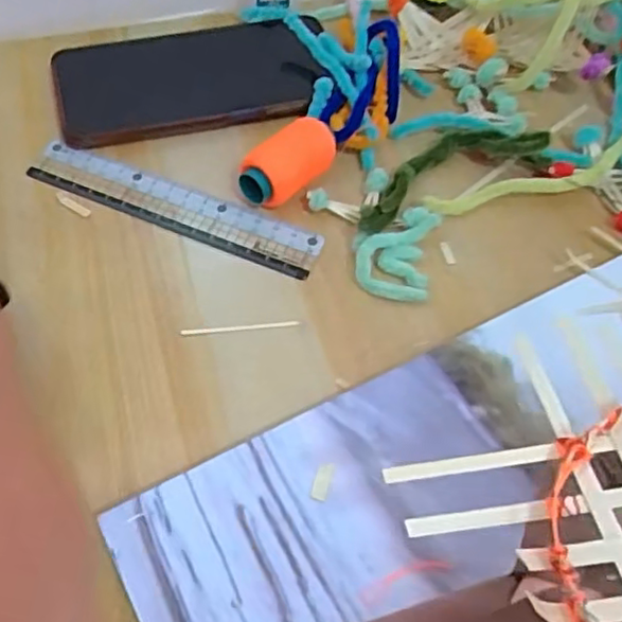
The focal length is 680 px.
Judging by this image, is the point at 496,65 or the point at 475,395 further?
the point at 496,65

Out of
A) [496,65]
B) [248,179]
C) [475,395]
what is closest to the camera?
[475,395]

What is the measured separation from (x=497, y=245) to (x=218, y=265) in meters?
0.14

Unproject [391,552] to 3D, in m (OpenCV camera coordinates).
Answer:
(0.027, 0.089, 0.259)

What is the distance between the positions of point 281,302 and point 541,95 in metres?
0.22

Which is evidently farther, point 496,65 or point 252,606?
point 496,65

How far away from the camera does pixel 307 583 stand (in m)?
0.25

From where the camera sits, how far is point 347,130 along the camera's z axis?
1.197 feet

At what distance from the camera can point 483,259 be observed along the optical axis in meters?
0.35

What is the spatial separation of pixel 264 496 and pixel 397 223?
0.515ft

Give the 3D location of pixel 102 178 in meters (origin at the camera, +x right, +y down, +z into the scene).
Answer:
(-0.112, -0.070, 0.346)

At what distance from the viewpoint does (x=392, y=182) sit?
356 mm

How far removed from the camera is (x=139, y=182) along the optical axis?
1.142ft

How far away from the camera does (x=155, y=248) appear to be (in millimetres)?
331

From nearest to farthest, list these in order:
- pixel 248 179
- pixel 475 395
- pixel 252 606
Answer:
pixel 252 606
pixel 475 395
pixel 248 179

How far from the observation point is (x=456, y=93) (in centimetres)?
41.0

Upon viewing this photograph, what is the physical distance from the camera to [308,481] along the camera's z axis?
0.873ft

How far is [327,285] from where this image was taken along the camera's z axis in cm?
32.7

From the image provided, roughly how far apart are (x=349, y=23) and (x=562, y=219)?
17.8 cm

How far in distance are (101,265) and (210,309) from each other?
2.38 inches

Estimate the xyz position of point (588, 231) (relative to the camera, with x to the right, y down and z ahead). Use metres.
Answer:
(0.135, -0.040, 0.363)

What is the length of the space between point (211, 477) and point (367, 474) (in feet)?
0.20
